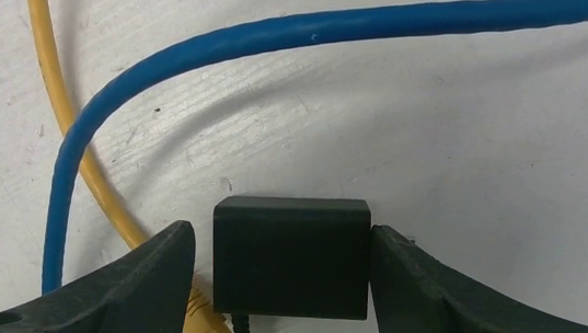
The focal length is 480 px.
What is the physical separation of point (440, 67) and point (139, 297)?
0.121 m

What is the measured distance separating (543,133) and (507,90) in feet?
0.063

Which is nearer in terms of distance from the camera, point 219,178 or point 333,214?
point 333,214

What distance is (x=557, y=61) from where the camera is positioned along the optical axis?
159 mm

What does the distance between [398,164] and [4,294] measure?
156 mm

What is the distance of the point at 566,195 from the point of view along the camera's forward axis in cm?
16.2

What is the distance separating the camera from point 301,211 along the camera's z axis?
5.73 inches

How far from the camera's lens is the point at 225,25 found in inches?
6.51

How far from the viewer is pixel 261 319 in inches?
6.82

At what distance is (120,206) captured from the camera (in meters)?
0.172

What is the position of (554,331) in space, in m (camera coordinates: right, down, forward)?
(0.036, 0.023, 0.065)

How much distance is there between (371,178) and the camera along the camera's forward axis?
0.545 feet

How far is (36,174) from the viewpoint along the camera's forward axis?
17.5 cm

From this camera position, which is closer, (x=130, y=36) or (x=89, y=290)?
(x=89, y=290)

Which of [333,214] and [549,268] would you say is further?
[549,268]

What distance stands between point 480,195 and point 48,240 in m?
0.144

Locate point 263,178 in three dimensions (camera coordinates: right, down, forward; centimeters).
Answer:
(-1.1, 0.4, 16.9)

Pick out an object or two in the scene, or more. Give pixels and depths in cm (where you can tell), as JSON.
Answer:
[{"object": "yellow cable", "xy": [48, 77]}, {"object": "small black block", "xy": [291, 257], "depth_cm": 14.5}, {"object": "blue cable", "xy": [378, 22]}]
